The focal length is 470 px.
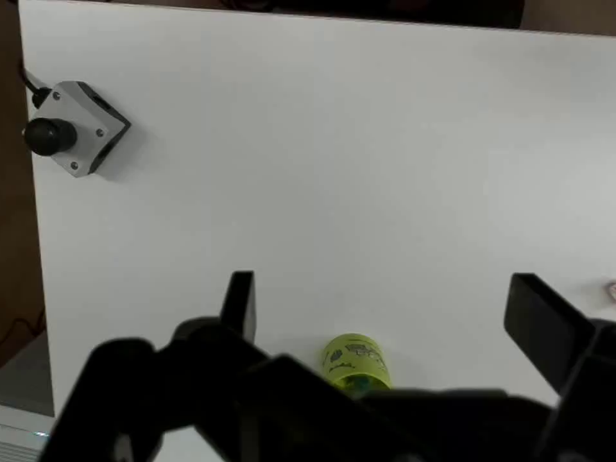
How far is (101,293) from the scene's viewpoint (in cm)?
61.2

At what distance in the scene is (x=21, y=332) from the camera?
1.48m

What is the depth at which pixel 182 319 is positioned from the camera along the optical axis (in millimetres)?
621

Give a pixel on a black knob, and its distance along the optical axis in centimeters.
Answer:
[49,136], 47.6 centimeters

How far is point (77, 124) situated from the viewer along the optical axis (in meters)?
0.50

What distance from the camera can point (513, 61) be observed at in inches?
20.71

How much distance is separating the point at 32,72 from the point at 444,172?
1.611 ft

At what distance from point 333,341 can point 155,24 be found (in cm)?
43.9

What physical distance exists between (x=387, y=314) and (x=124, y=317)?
1.139ft

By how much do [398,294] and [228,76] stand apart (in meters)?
0.34

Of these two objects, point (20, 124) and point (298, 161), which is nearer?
point (298, 161)

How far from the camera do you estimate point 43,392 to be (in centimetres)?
99.8

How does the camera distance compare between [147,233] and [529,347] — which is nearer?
[529,347]

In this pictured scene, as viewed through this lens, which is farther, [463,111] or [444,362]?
[444,362]

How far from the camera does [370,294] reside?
0.61 m

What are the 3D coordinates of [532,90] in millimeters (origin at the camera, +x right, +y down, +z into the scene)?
(251, -157, 535)

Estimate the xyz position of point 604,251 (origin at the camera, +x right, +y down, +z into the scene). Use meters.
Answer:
(0.363, 0.025, 0.587)

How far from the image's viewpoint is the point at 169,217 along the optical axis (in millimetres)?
582
